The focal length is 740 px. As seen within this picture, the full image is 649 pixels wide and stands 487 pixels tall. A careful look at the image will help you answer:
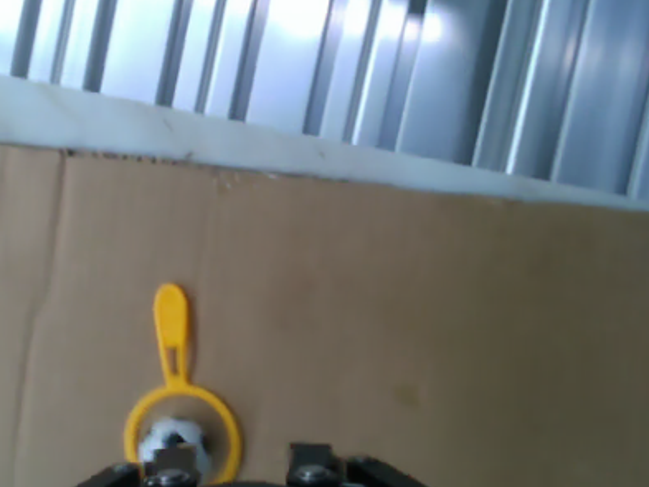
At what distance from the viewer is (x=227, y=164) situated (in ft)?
1.274

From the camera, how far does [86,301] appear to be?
0.380m

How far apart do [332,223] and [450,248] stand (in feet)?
0.198

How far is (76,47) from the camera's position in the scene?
1.273 ft

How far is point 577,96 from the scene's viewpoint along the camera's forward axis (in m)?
0.395

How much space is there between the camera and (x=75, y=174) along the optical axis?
380mm

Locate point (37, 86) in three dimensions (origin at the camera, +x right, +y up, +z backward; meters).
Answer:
(-0.152, 0.083, -0.385)

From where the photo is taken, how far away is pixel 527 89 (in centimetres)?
39.5

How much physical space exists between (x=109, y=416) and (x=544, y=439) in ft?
0.726

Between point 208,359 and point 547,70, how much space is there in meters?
0.228

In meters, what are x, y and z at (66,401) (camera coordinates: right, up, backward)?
(-0.135, -0.083, -0.381)

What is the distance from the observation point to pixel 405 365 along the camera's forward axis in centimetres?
38.4

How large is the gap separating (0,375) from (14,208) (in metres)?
0.088

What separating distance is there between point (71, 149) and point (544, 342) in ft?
0.859

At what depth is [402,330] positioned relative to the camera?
38.4 centimetres

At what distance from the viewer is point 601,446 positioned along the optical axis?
0.386 meters

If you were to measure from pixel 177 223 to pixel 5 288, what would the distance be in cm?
9.7

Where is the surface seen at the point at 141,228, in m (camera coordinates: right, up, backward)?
(-0.095, 0.008, -0.381)
